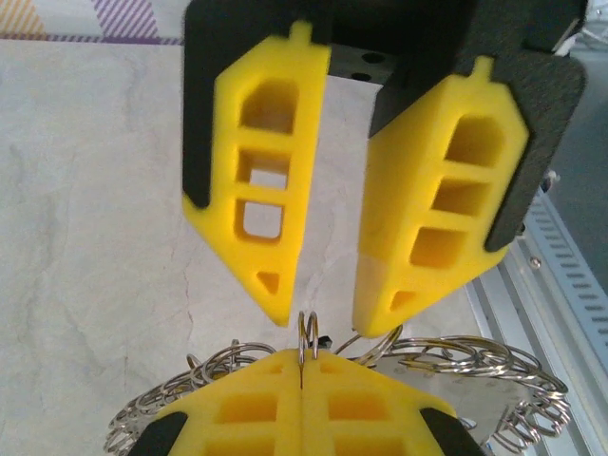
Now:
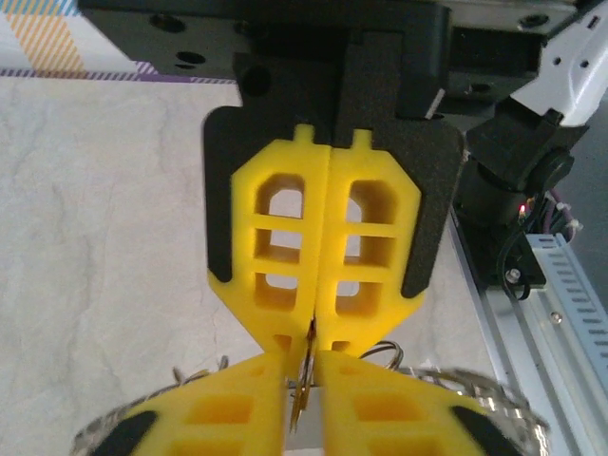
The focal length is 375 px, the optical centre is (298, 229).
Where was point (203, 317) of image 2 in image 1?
[174, 272]
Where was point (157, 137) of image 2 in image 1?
[124, 97]
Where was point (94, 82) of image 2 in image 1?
[55, 43]
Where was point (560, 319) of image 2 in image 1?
[538, 264]
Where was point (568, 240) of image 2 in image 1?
[546, 190]
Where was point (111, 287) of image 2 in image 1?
[75, 244]
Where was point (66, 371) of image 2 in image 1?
[25, 330]
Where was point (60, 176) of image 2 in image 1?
[18, 136]
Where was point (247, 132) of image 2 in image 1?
moved
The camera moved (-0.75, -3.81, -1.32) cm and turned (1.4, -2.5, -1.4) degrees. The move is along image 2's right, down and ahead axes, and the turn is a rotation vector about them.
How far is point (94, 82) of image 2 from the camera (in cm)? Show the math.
Match in image 1: (55, 43)
Lens distortion: small
Without the rotation = (55, 43) rotated by (-1.4, 2.5, 1.4) degrees = (85, 54)
Shift in y = 54 - 82 = -28 px
Pixels from centre = 54 - 229 = -175 px
Depth = (focal length * move down - pixels from centre * move ahead) / shift = (375 * (-3.81) - (-175) * (-1.32)) / (-28) = (-1428.75 - 231) / (-28) = -1659.75 / (-28) = 59.3 cm
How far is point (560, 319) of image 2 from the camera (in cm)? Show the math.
Match in image 1: (538, 264)
Lens distortion: small
Without the rotation = (538, 264) rotated by (-1.4, 2.5, 1.4) degrees = (561, 281)
Shift in y = 281 - 319 = -38 px
Pixels from centre = 281 - 229 = 52 px
Depth = (focal length * move down - pixels from centre * move ahead) / shift = (375 * (-3.81) - 52 * (-1.32)) / (-38) = (-1428.75 - (-68.64)) / (-38) = -1360.11 / (-38) = 35.8 cm
